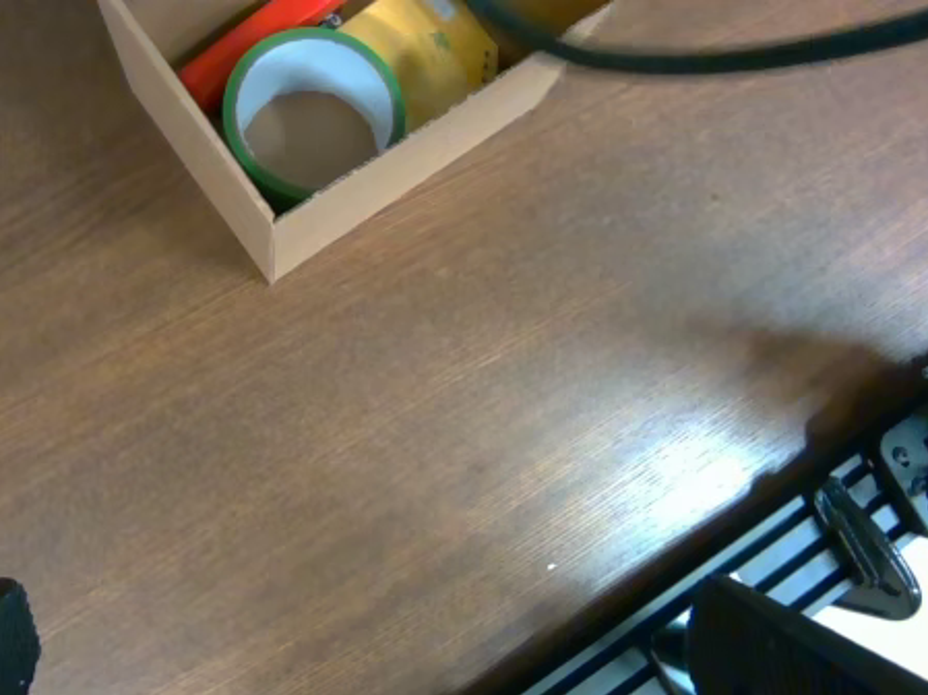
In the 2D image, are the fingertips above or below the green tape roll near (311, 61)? below
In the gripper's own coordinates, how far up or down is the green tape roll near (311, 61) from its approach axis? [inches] up 2.6in
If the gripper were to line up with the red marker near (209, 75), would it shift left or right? left
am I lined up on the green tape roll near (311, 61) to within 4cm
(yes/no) no
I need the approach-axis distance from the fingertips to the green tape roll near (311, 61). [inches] approx. 12.4in
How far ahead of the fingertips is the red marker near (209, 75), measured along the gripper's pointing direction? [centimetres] approx. 30.4cm
